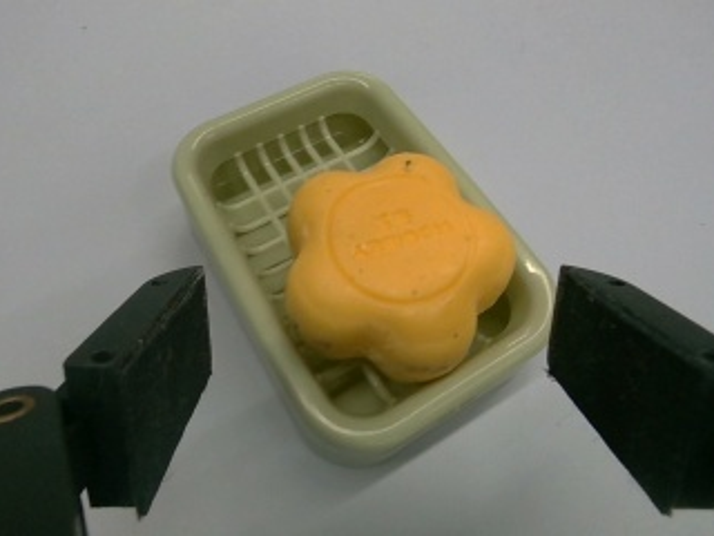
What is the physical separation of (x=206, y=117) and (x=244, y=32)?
56 millimetres

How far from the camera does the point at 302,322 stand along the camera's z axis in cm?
13.0

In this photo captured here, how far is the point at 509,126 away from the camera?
0.216 metres

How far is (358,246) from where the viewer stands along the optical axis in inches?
5.18

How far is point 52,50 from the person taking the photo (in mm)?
220

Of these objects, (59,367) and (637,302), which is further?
(59,367)

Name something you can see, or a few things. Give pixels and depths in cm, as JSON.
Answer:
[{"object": "orange flower-shaped soap bar", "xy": [396, 269], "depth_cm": 13.0}, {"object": "pale green soap dish", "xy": [215, 152], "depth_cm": 16.7}]

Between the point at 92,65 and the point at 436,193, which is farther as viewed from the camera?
the point at 92,65

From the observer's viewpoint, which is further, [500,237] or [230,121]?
[230,121]

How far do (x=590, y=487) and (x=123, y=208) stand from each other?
0.619ft

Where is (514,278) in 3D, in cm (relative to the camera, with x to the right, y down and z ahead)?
(4.7, 0.3, 15.0)

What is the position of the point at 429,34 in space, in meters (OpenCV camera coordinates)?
(0.035, -0.115, 0.240)

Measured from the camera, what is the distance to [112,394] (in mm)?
63

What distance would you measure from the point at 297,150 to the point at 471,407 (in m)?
0.110

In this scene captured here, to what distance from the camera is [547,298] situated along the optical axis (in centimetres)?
14.3

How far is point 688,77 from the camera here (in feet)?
0.775

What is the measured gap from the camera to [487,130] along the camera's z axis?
0.702ft

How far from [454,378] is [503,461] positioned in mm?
41
